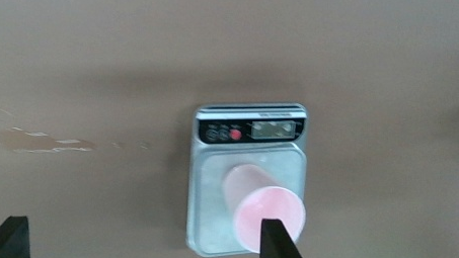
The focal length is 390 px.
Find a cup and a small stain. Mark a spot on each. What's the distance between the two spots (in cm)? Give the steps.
Cup: at (254, 196), depth ≈ 40.1 cm
Small stain: at (16, 140), depth ≈ 46.3 cm
Difference across the image ≈ 27.3 cm
Depth difference = 46.3 − 40.1 = 6.2 cm
Straight-line distance = √(difference across the image² + depth difference²) = √(27.3² + 6.2²) = 28.0 cm
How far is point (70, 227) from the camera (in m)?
0.500
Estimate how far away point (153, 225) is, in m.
0.519
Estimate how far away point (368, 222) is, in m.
0.574
